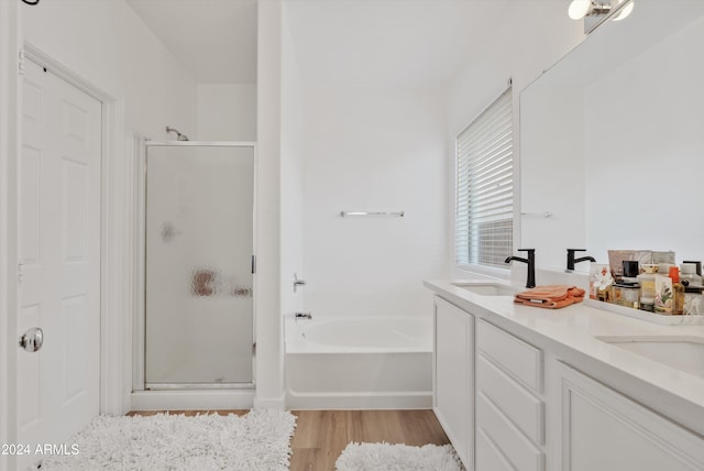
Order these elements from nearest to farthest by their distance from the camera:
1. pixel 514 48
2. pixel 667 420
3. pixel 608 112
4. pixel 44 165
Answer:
pixel 667 420 → pixel 608 112 → pixel 44 165 → pixel 514 48

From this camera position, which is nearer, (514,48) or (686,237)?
(686,237)

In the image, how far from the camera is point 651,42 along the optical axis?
126 centimetres

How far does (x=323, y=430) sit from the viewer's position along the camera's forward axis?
2.11m

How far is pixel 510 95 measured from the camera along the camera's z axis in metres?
2.30

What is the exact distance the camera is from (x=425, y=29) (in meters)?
2.58

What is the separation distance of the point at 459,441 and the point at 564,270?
91cm

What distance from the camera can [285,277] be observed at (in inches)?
99.0

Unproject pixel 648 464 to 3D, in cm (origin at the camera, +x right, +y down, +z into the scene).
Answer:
(52, 40, 65)

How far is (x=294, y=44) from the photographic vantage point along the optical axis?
281 cm

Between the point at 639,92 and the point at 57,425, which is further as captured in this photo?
the point at 57,425

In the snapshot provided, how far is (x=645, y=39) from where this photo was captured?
128 cm

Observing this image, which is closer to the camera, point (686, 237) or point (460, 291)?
point (686, 237)

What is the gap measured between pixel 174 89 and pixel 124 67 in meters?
0.71

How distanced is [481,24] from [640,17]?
140cm

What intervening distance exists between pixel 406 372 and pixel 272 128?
1.76m

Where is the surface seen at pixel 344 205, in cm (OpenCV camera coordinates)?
(-7, -29, 353)

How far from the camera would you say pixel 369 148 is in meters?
3.55

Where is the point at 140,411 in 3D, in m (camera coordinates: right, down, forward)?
(-1.33, 1.10, 2.34)

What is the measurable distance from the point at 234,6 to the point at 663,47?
90.0 inches

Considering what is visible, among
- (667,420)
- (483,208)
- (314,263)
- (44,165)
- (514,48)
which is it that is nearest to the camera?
(667,420)

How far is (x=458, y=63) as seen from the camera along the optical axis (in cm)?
306

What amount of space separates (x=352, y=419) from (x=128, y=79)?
8.42 ft
